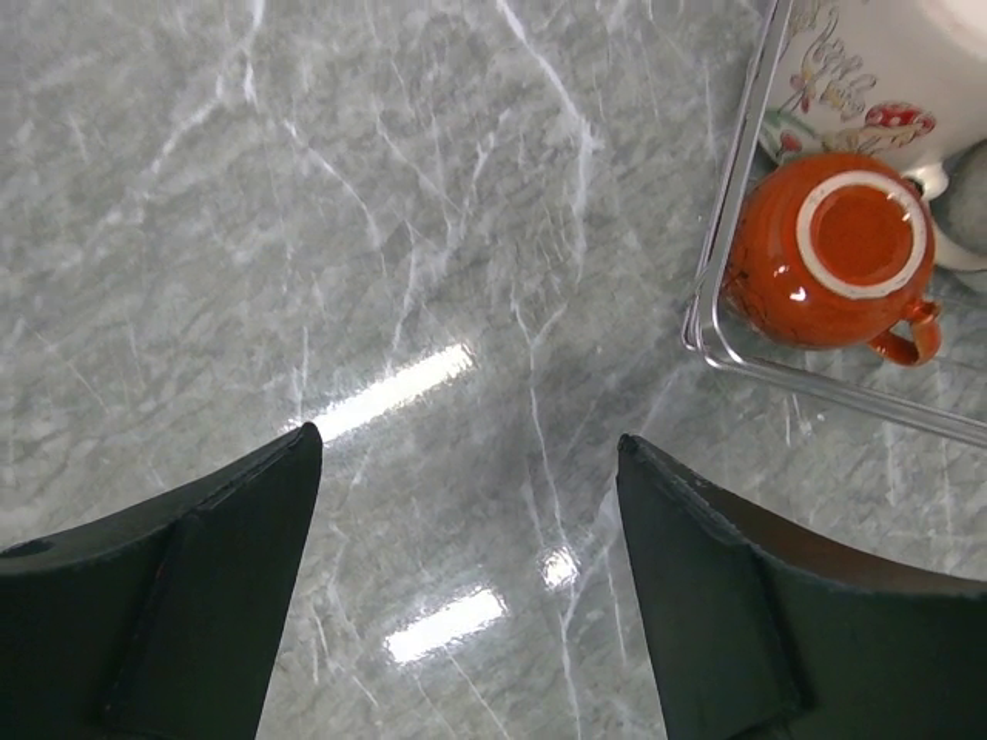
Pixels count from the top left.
1. If the image were rotated 180 degrees, which side would the orange-red mug at [835, 242] be on, left or right?
A) right
B) left
B) left
2. Sideways bump of the orange-red mug at [835, 242] with the gripper: leading edge is left or right, camera view?
A) right
B) left
A) right
3. If the picture were flipped upside down, would the orange-red mug at [835, 242] be above the cream mug at [879, 77]?
A) yes
B) no
A) yes
